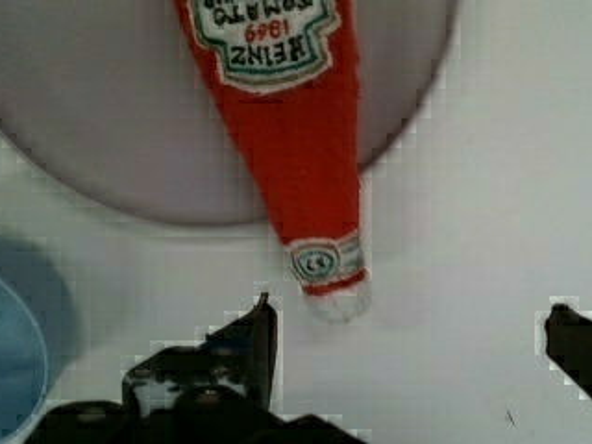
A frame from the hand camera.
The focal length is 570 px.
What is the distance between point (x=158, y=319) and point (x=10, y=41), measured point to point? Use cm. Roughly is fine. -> 16
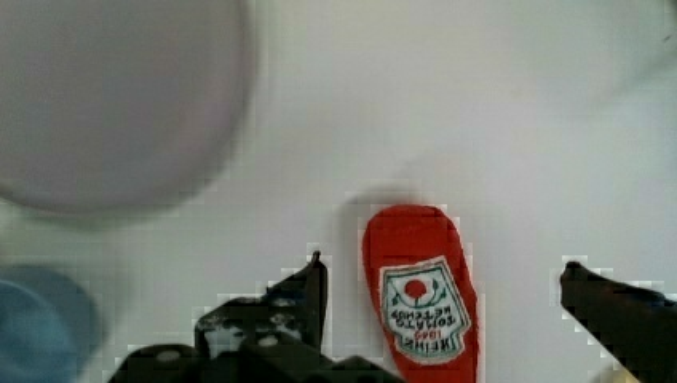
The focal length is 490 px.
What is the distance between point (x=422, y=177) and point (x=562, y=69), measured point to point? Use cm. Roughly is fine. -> 12
